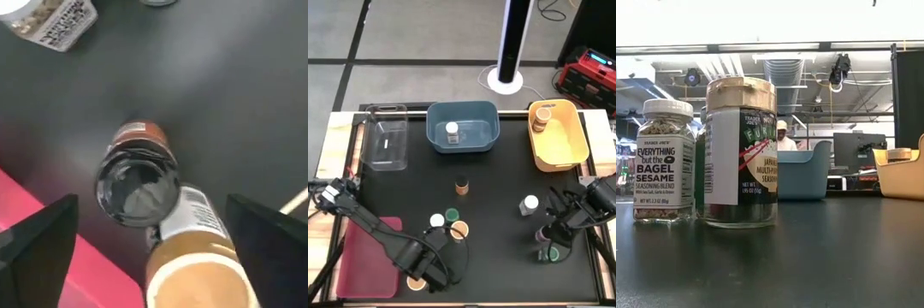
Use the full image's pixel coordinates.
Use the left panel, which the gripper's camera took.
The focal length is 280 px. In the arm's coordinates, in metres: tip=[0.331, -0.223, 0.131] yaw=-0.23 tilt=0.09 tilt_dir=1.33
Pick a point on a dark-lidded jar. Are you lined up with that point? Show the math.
Dark-lidded jar: at (138, 185)
Where the gripper would land: (148, 180)
Offset right in the image: about -0.006 m
Offset up in the image: about -0.002 m
Image right, in the arm's axes = (cos(yaw), sin(yaw)) = (cos(-0.23), sin(-0.23)) = (0.974, -0.228)
Image up, in the arm's axes = (-sin(yaw), cos(yaw)) = (0.228, 0.974)
Move = offset right * image right + offset up * image up = -0.006 * (0.974, -0.228) + (-0.002) * (0.228, 0.974) = (-0.006, -0.001) m
Goal = tip + move = (0.331, -0.223) + (-0.006, -0.001) = (0.325, -0.224) m
Length of the move = sqrt((-0.006)^2 + (-0.001)^2) = 0.006 m
Lined up (within 0.02 m)? 0.006 < 0.02, so yes
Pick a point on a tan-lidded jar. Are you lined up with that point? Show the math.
Tan-lidded jar: at (198, 274)
Where the gripper would land: (148, 180)
Offset right in the image: about 0.025 m
Offset up in the image: about -0.047 m
Image right, in the arm's axes = (cos(yaw), sin(yaw)) = (cos(-0.23), sin(-0.23)) = (0.974, -0.228)
Image up, in the arm's axes = (-sin(yaw), cos(yaw)) = (0.228, 0.974)
Move = offset right * image right + offset up * image up = 0.025 * (0.974, -0.228) + (-0.047) * (0.228, 0.974) = (0.014, -0.051) m
Goal = tip + move = (0.331, -0.223) + (0.014, -0.051) = (0.345, -0.274) m
Length of the move = sqrt(0.014^2 + (-0.051)^2) = 0.053 m
Lined up (within 0.02 m)? 0.053 >= 0.02, so no
